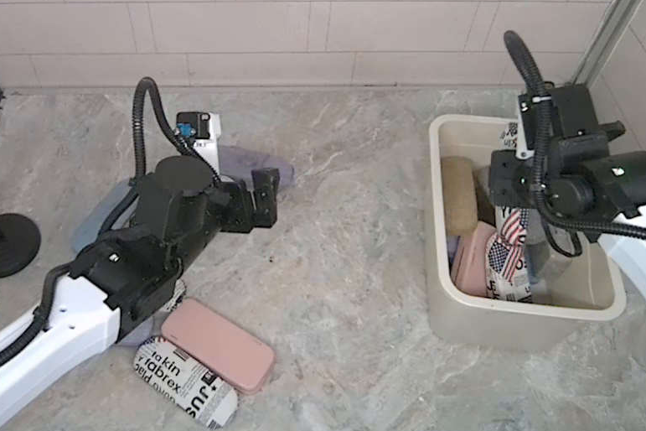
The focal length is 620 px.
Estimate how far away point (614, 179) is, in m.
0.524
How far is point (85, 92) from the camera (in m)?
1.231
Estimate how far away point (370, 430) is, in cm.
82.2
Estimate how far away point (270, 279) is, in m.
0.963
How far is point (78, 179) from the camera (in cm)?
108.4
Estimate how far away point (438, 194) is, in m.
0.858
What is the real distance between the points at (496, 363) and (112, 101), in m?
0.811
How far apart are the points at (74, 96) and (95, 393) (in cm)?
58.6
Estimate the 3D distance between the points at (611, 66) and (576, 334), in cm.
54.6
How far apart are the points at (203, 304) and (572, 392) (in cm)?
53.1
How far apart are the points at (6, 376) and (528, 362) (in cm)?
72.0
